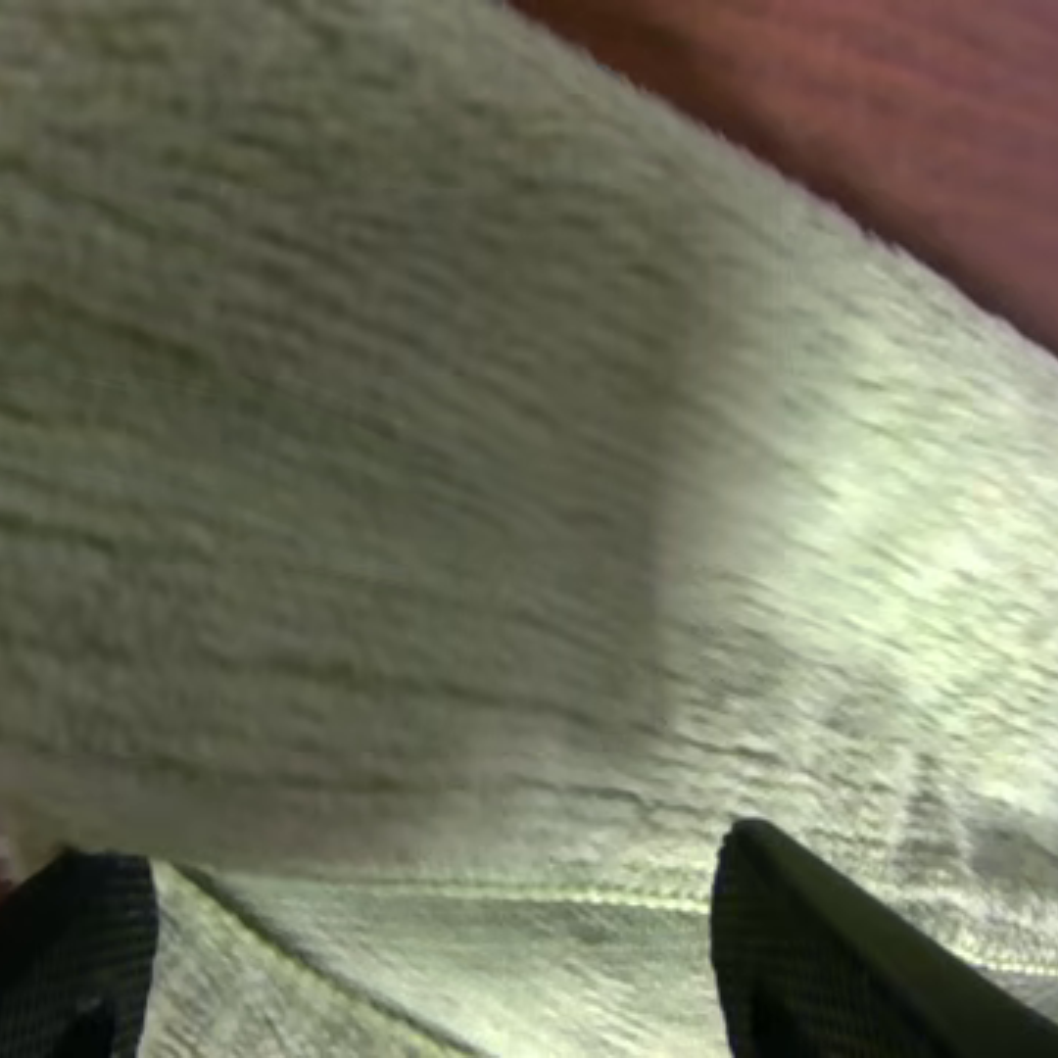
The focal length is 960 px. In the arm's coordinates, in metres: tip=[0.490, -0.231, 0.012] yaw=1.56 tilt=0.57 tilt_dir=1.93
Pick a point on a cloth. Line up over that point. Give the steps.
Cloth: pixel (430, 512)
Where the gripper would land: (349, 810)
Error right in the picture ≈ 0.011 m
Error up in the picture ≈ 0.032 m
Picture right, in the arm's axes = (cos(yaw), sin(yaw)) = (cos(1.56), sin(1.56)) = (0.011, 1.000)
Picture up, in the arm's axes = (-sin(yaw), cos(yaw)) = (-1.000, 0.011)
Move = error right × picture right + error up × picture up = 0.011 × (0.011, 1.000) + 0.032 × (-1.000, 0.011) = (-0.032, 0.011) m
Goal = tip + move = (0.490, -0.231) + (-0.032, 0.011) = (0.458, -0.220) m
Distance to move = √((-0.032)² + 0.011²) = 0.034 m
Lined up before the move (within 0.02 m)? 0.034 ≥ 0.02, so no
